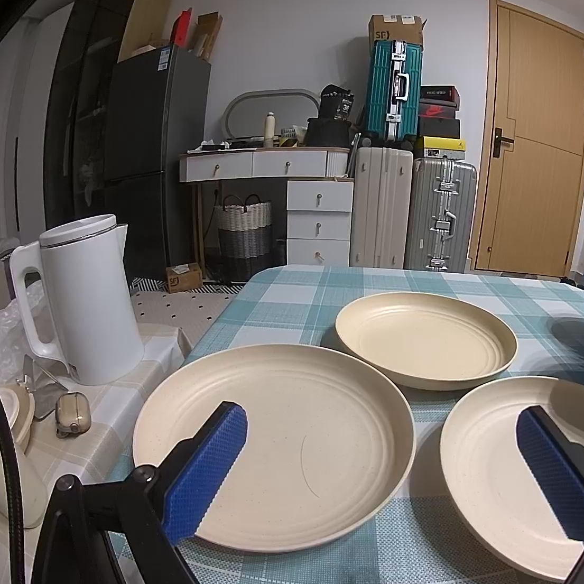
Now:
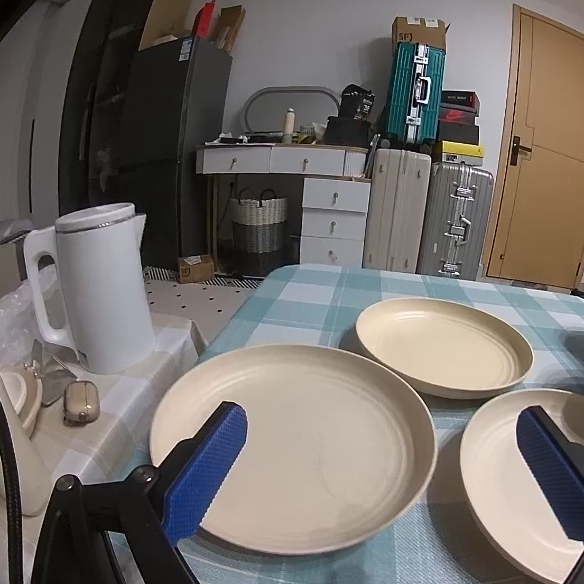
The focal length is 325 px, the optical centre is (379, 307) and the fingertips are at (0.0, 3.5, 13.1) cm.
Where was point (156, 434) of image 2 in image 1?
[138, 441]
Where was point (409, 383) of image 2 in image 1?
[389, 377]
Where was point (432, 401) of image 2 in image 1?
[413, 394]
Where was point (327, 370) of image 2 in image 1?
[308, 368]
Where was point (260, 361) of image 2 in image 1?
[242, 362]
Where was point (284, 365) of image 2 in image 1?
[265, 365]
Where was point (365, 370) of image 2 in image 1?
[345, 366]
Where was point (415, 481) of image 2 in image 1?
[395, 475]
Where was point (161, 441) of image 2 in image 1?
[145, 447]
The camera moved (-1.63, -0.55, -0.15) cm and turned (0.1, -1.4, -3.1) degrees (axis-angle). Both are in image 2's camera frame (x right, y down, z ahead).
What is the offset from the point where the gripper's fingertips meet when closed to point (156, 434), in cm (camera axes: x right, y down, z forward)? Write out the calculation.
Match in image 1: (138, 441)
Lens distortion: too large to triangulate
Depth ≈ 19.1 cm
Right of the camera ≈ -17.2 cm
Down from the camera ≈ 9.8 cm
From the fingertips = (right, down, depth) - fingertips = (-17.2, 9.8, 19.1) - (0.0, 3.5, 13.1) = (-17.2, 6.3, 6.0) cm
Between the fingers? no
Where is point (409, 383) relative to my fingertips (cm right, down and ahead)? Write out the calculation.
Match in image 1: (389, 377)
Lens distortion: small
Corrected for the turn = (389, 377) rotated by (-0.1, 1.4, 3.1) degrees = (393, 378)
Shift in x = 393 - 409 = -16 px
Pixels from centre = 393 - 379 = 14 px
Depth = (focal length × move right - pixels from centre × move ahead) / shift = (325 × (-1.63) - 14 × (-0.15)) / (-16) = (-529.75 - (-2.1)) / (-16) = -527.65 / (-16) = 33.0 cm
Right of the camera ≈ 3.1 cm
Down from the camera ≈ 7.9 cm
From the fingertips = (right, down, depth) - fingertips = (3.1, 7.9, 33.0) - (0.0, 3.5, 13.1) = (3.1, 4.4, 19.9) cm
Between the fingers? no
